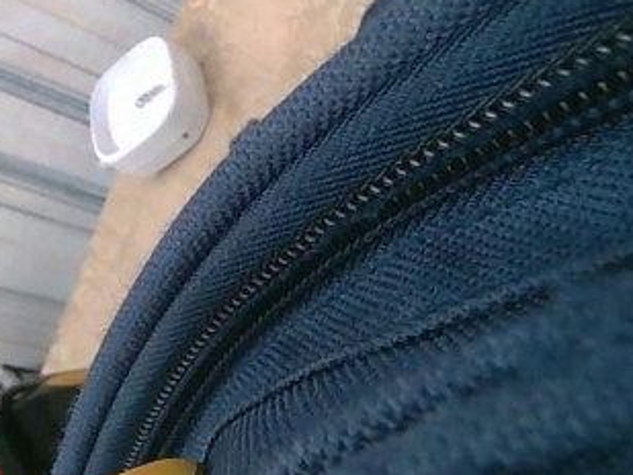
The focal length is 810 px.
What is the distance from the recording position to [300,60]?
20.97 inches

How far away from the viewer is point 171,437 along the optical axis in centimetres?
9.3

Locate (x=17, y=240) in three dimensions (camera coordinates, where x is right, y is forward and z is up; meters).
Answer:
(-0.268, 0.698, -0.003)

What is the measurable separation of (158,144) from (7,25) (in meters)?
0.186

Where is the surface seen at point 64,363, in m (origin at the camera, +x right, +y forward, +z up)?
(-0.209, 0.653, -0.105)

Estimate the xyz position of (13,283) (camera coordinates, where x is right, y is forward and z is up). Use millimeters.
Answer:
(-276, 708, -42)

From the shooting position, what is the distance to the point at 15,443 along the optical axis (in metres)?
0.299

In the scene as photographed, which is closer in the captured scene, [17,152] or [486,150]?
[486,150]

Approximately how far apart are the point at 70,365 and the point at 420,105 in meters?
0.617

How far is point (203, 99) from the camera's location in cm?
58.8

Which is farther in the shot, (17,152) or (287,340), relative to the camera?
(17,152)

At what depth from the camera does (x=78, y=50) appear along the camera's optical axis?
682mm

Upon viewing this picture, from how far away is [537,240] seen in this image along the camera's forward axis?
0.225 ft

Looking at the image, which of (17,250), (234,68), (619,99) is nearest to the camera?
(619,99)

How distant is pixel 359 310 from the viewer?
0.255 ft

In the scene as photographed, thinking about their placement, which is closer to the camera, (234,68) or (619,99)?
(619,99)

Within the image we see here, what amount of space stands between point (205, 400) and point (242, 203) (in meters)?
0.023

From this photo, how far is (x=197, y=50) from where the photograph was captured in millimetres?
626

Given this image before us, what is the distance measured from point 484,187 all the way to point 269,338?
0.089 ft

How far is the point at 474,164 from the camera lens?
76 mm

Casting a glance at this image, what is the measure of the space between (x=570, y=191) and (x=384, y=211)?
0.018 meters

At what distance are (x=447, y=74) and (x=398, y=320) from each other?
22mm

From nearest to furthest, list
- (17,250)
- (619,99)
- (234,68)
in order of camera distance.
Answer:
(619,99), (234,68), (17,250)
